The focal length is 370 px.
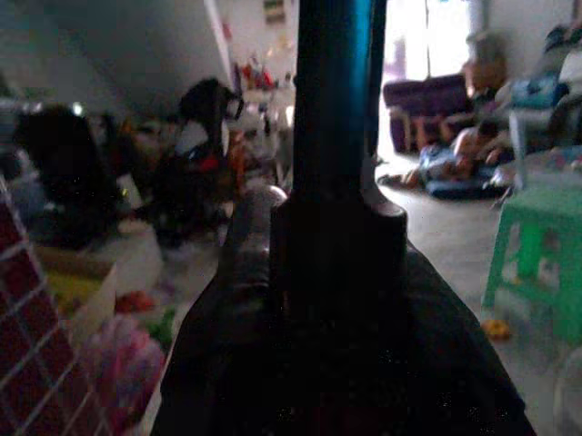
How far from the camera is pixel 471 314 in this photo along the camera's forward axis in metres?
0.066

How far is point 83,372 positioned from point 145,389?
1.163 feet

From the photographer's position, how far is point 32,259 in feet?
1.240

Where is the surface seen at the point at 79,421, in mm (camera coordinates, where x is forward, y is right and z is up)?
(407, -235, -224)

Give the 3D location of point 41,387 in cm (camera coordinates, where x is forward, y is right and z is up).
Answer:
(36.1, -24.5, -16.5)

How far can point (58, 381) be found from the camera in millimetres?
385

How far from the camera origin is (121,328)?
800 millimetres

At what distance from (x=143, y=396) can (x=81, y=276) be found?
1.195ft

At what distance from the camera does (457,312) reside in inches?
2.43

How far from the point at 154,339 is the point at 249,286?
901 millimetres

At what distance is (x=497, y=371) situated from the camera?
0.062 metres

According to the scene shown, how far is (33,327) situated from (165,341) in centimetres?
56.3

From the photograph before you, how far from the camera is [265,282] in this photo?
65mm

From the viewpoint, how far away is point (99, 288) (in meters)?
0.858

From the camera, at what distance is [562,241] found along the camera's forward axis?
114.5 centimetres

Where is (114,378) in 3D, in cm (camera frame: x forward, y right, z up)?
(70.6, -34.3, -30.7)
